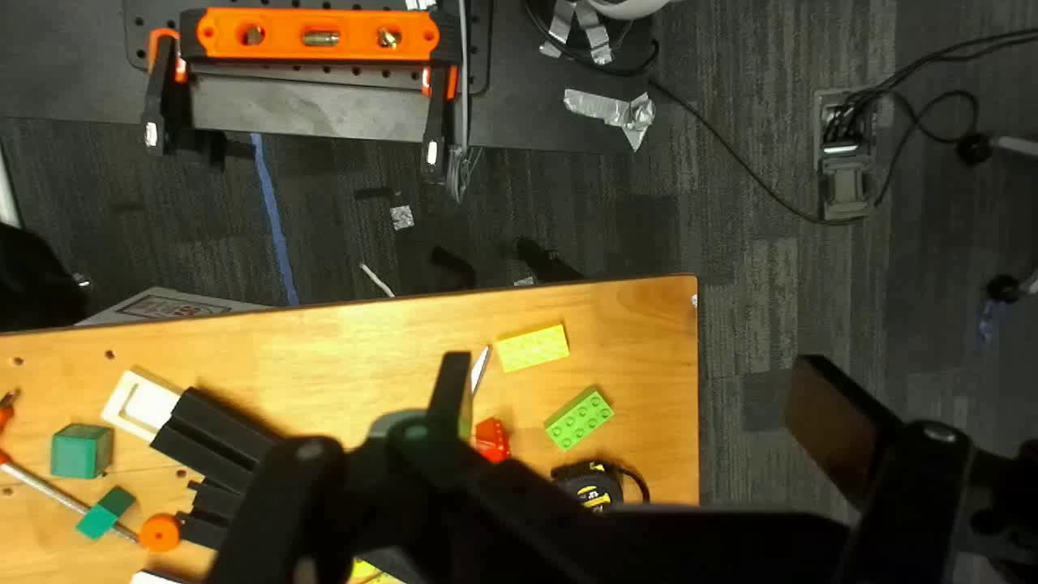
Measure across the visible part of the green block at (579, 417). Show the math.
Physical size ≈ 6.4 cm
Opposite edges: (552, 439), (603, 399)
Apparent size = √((603 - 552)² + (439 - 399)²) = 65 px
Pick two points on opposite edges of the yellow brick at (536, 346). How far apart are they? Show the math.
Physical size ≈ 6.7 cm
Opposite edges: (499, 357), (566, 339)
Apparent size = √((566 - 499)² + (357 - 339)²) = 69 px
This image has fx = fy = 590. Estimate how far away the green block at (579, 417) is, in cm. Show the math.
Depth = focal length · physical size / apparent size = 590 · 6.4 / 65 = 58.1 cm
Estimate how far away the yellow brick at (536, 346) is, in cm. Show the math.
Depth = focal length · physical size / apparent size = 590 · 6.7 / 69 = 57.3 cm
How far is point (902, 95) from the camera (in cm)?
148.2
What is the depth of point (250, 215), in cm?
138.6
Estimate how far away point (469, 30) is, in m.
0.527
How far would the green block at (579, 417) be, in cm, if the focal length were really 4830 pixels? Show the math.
Depth = focal length · physical size / apparent size = 4830 · 6.4 / 65 = 475.6 cm
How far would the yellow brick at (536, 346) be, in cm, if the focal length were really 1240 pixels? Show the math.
Depth = focal length · physical size / apparent size = 1240 · 6.7 / 69 = 120.4 cm
